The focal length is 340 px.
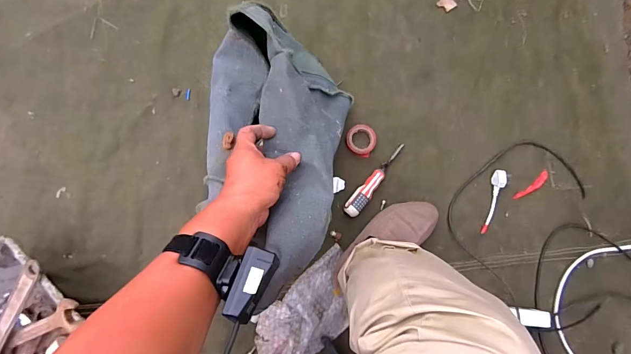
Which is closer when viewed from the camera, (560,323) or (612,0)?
(560,323)

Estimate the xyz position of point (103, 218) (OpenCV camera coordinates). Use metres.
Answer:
(-0.409, 0.081, 0.685)

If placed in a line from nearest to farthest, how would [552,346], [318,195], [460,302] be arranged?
[460,302] < [318,195] < [552,346]

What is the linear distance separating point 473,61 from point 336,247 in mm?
518

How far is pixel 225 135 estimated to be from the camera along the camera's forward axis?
49.3cm

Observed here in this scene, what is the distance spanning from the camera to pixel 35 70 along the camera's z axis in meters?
0.706

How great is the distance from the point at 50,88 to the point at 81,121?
3.63 inches

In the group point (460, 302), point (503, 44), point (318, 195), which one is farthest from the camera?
point (503, 44)

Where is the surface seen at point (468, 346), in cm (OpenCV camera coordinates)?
(11.2, 12.4, 24.2)

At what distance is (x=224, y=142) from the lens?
0.486 m

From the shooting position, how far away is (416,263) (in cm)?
40.4

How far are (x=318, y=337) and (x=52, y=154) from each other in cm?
63.6

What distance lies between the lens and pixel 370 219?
69.8cm

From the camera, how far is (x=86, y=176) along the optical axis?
0.691m

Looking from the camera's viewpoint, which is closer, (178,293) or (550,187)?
(178,293)

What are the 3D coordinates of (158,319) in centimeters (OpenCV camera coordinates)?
(-12.5, 11.5, 27.9)

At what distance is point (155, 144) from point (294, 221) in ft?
1.394

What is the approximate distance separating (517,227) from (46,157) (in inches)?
39.14

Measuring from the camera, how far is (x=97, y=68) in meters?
0.707

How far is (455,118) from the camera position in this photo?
746 mm

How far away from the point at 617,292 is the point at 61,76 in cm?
126.9

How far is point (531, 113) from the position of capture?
747mm

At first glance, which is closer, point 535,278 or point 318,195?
point 318,195
